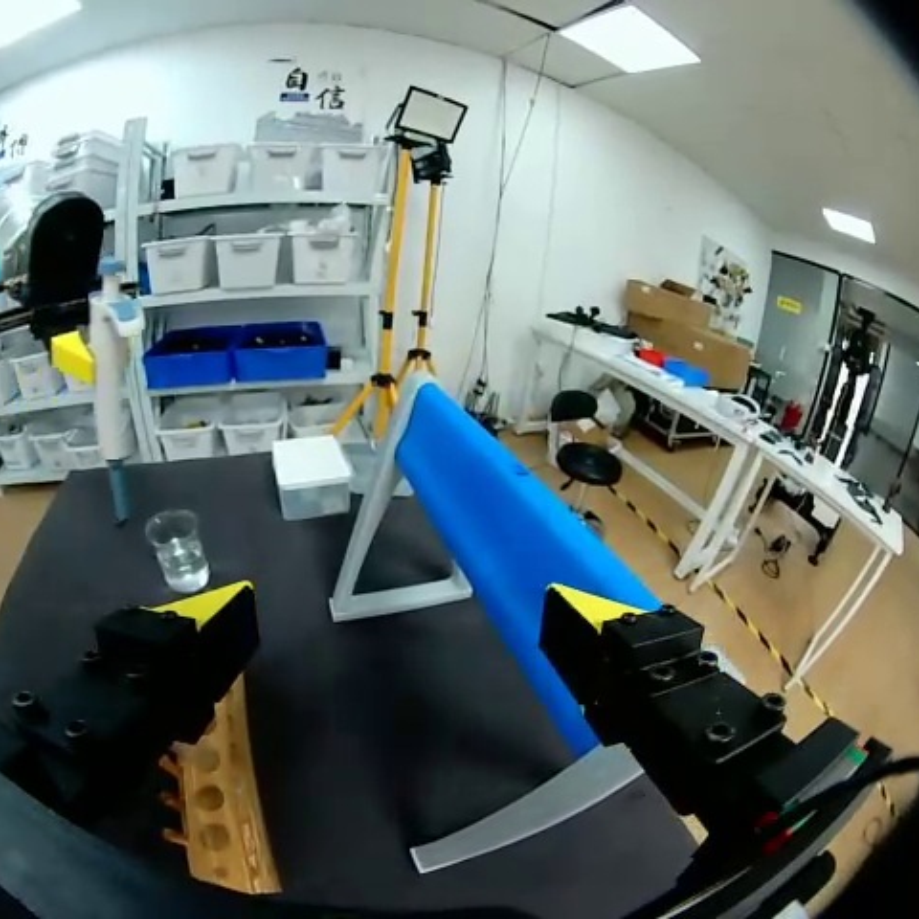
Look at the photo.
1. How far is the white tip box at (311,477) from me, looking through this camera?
0.550 meters
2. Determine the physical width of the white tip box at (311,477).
0.106 meters
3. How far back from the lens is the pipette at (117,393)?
0.216 meters
